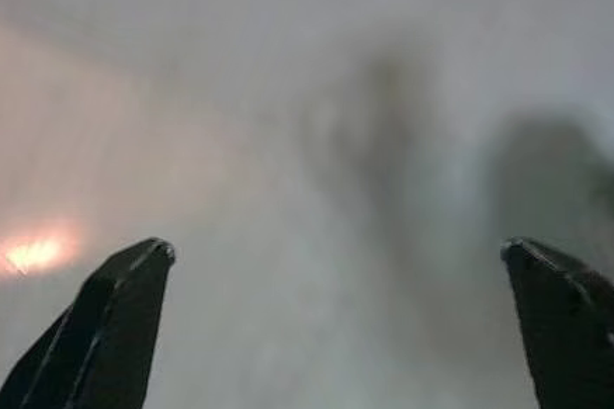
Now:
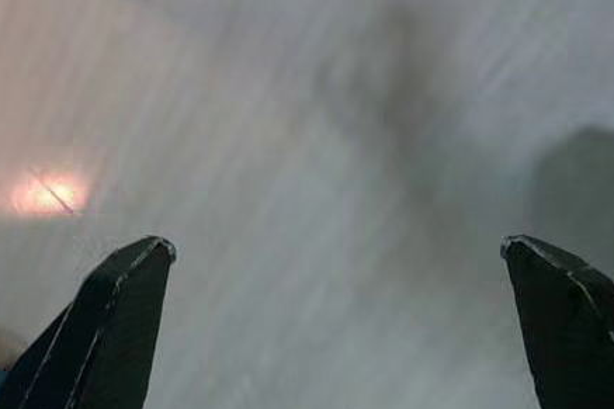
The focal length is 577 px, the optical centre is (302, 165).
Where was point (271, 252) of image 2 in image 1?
[228, 302]
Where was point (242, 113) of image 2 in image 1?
[191, 159]
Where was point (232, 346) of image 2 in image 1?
[192, 406]
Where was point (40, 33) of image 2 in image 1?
out of view
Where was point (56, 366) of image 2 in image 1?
on the gripper
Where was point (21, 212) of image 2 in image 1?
out of view
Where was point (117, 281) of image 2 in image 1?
on the gripper
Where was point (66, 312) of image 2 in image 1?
on the gripper
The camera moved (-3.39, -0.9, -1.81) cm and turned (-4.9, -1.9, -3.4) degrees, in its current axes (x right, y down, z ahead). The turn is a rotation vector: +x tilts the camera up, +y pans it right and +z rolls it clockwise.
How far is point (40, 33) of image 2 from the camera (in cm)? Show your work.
Same point in image 1: out of view, so can't triangulate
Depth by eye ~ 86.8 cm
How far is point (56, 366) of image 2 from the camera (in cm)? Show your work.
Same point in image 1: it moves with the camera, so can't triangulate
Depth by eye ~ 7.2 cm
